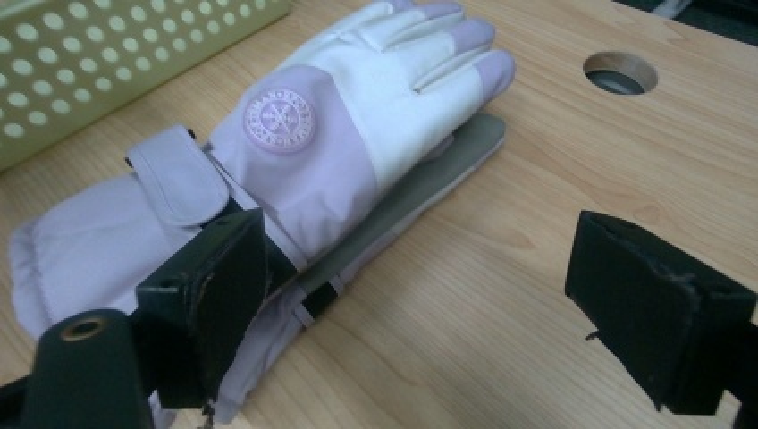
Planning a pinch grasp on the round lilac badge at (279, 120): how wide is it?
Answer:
Somewhere near 2.8 cm.
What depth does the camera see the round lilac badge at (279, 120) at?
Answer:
Close to 15.8 cm.
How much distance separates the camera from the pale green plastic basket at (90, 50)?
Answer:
Around 24.9 cm.
